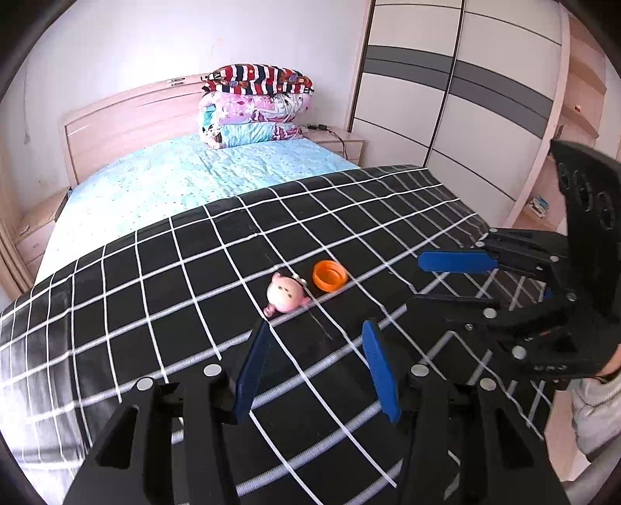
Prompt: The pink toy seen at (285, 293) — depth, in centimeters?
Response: 18.6 centimeters.

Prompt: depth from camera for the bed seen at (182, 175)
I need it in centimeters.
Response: 89.2 centimeters.

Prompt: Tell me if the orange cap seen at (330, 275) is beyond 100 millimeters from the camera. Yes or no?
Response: Yes.

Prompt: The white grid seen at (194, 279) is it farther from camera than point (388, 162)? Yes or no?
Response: No.

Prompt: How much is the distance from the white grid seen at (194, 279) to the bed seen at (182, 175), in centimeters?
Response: 94.2 centimeters.

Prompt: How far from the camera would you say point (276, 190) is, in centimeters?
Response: 32.3 centimeters.

